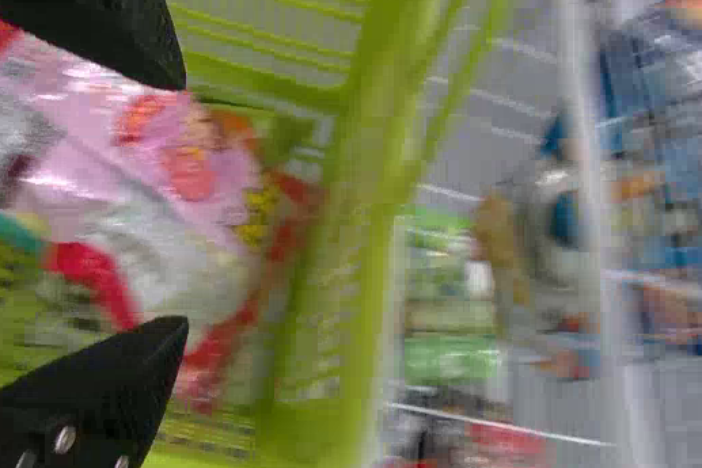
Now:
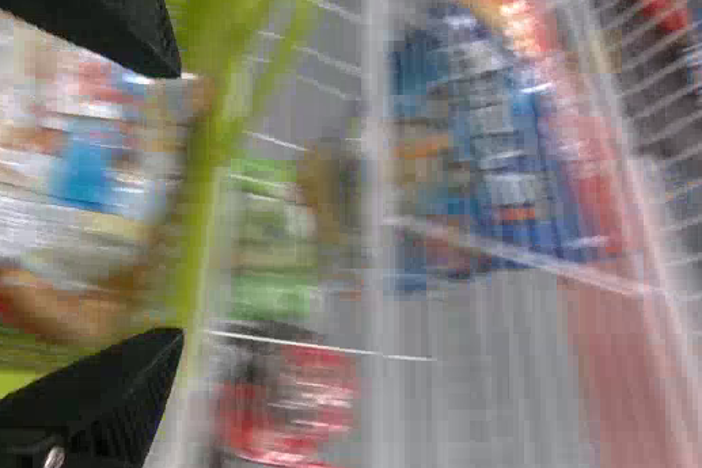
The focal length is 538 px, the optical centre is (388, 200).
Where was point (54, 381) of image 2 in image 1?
on the gripper
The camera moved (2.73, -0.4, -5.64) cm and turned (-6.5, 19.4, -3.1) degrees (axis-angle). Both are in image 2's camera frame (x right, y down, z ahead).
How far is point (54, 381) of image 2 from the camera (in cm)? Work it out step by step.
In image 1: it moves with the camera, so can't triangulate
Depth: about 11.5 cm
